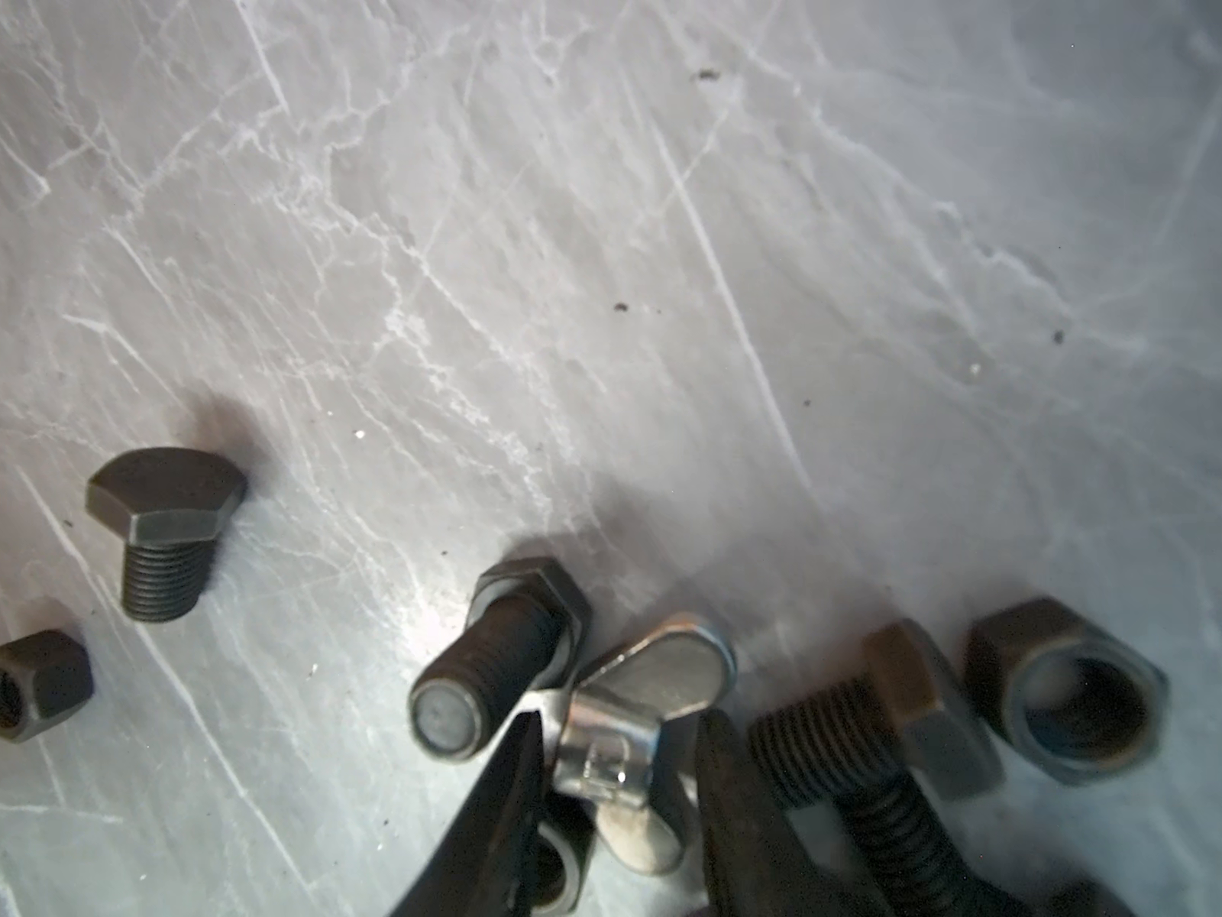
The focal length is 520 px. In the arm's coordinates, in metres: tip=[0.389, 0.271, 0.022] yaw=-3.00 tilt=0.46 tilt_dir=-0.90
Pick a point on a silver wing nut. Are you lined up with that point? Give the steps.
Silver wing nut: at (656, 675)
Where the gripper would land: (613, 739)
Gap right in the picture: about 0.009 m
Gap up in the picture: about 0.013 m
Picture right, in the arm's axes = (cos(yaw), sin(yaw)) = (cos(-3.00), sin(-3.00)) = (-0.990, -0.141)
Picture up, in the arm's axes = (-sin(yaw), cos(yaw)) = (0.141, -0.990)
Move = gap right * picture right + gap up * picture up = 0.009 * (-0.990, -0.141) + 0.013 * (0.141, -0.990) = (-0.007, -0.014) m
New position = tip + move = (0.389, 0.271) + (-0.007, -0.014) = (0.382, 0.257) m
Distance to move = sqrt((-0.007)^2 + (-0.014)^2) = 0.016 m
Lined up (within 0.02 m)? 0.016 < 0.02, so yes
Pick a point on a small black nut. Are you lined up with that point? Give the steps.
Small black nut: at (32, 682)
Where the gripper would land: (613, 739)
Gap right in the picture: about -0.141 m
Gap up in the picture: about -0.004 m
Picture right, in the arm's axes = (cos(yaw), sin(yaw)) = (cos(-3.00), sin(-3.00)) = (-0.990, -0.141)
Picture up, in the arm's axes = (-sin(yaw), cos(yaw)) = (0.141, -0.990)
Move = gap right * picture right + gap up * picture up = -0.141 * (-0.990, -0.141) + (-0.004) * (0.141, -0.990) = (0.139, 0.024) m
New position = tip + move = (0.389, 0.271) + (0.139, 0.024) = (0.528, 0.295) m
Distance to move = sqrt(0.139^2 + 0.024^2) = 0.141 m
Lined up (within 0.02 m)? 0.141 >= 0.02, so no
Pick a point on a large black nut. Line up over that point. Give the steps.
Large black nut: at (1068, 698)
Where the gripper would land: (613, 739)
Gap right in the picture: about 0.073 m
Gap up in the picture: about 0.014 m
Picture right, in the arm's axes = (cos(yaw), sin(yaw)) = (cos(-3.00), sin(-3.00)) = (-0.990, -0.141)
Picture up, in the arm's axes = (-sin(yaw), cos(yaw)) = (0.141, -0.990)
Move = gap right * picture right + gap up * picture up = 0.073 * (-0.990, -0.141) + 0.014 * (0.141, -0.990) = (-0.070, -0.024) m
New position = tip + move = (0.389, 0.271) + (-0.070, -0.024) = (0.319, 0.247) m
Distance to move = sqrt((-0.070)^2 + (-0.024)^2) = 0.074 m
Already lined up (within 0.02 m)? 0.074 >= 0.02, so no
